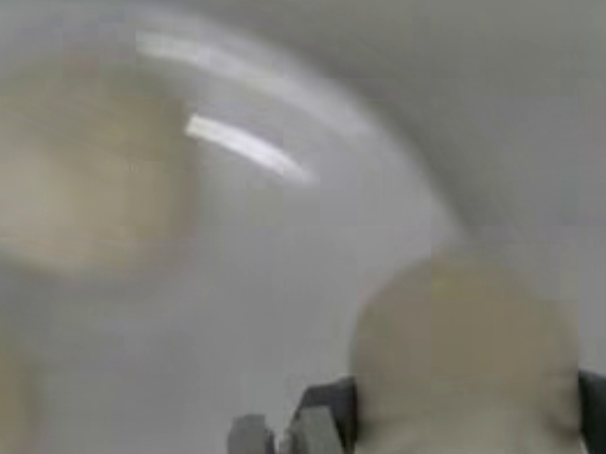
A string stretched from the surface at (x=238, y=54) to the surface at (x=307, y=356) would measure 12.3 centimeters.
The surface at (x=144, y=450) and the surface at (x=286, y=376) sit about 6.0 centimeters from each other.
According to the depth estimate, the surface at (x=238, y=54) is 30.6 centimeters from the camera.
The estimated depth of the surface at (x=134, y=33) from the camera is 30.5 centimeters.
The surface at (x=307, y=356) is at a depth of 31.4 centimeters.
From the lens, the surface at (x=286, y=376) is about 31.3 centimeters away.
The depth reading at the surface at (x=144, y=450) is 30.8 centimeters.
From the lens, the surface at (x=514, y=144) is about 33.9 centimeters away.
